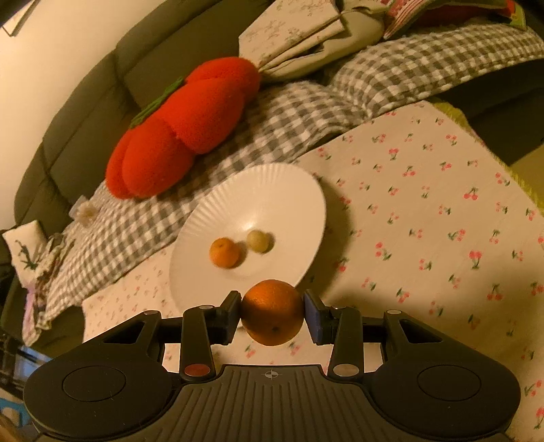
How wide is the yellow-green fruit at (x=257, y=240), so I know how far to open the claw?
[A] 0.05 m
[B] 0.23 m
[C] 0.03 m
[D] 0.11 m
[C] 0.03 m
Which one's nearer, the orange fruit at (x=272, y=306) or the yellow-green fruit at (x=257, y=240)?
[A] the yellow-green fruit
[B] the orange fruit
[B] the orange fruit
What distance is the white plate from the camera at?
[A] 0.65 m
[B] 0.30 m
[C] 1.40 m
[B] 0.30 m
